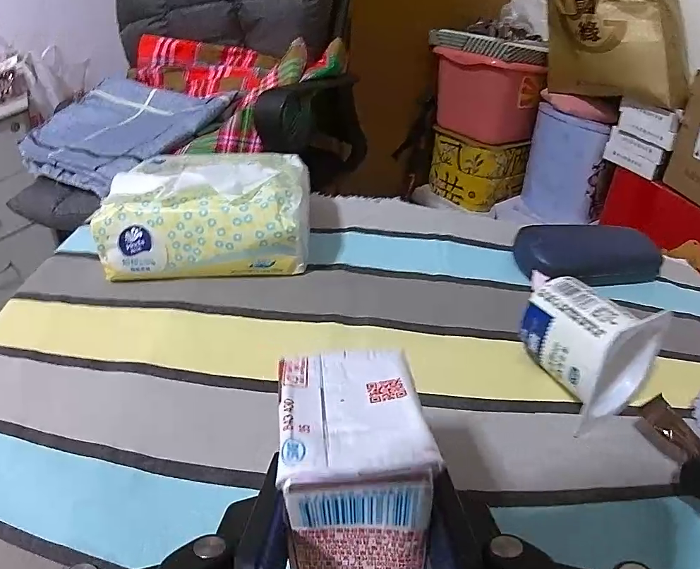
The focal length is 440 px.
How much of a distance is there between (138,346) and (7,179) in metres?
0.87

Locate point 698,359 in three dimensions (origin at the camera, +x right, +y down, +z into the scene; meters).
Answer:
(0.241, 0.041, 0.225)

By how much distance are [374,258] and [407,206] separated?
0.244 ft

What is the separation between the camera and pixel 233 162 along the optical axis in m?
0.26

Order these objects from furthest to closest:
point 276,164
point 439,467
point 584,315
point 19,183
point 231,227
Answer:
point 19,183 > point 276,164 > point 231,227 > point 584,315 > point 439,467

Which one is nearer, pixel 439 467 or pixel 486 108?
pixel 439 467

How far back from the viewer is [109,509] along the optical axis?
0.13m

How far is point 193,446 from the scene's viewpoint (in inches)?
6.38

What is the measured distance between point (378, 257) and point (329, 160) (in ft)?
1.81

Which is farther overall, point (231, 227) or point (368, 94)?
point (368, 94)

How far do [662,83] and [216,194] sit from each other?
2.574 feet

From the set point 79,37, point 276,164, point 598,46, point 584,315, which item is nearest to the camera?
point 584,315

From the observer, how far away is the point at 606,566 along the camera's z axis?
12.1cm

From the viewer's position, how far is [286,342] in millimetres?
217

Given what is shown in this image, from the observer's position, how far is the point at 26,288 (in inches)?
9.77

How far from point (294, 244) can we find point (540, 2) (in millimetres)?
1076

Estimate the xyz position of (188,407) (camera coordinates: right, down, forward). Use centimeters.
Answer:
(-7.2, 5.3, 17.9)

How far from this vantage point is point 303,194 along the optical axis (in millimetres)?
265

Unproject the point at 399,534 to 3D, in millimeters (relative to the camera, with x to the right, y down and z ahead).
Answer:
(12, 58, 89)

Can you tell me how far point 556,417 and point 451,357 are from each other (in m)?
0.06

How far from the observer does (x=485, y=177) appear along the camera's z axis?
935mm

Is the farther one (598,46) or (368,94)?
(368,94)

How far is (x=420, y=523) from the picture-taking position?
88 mm
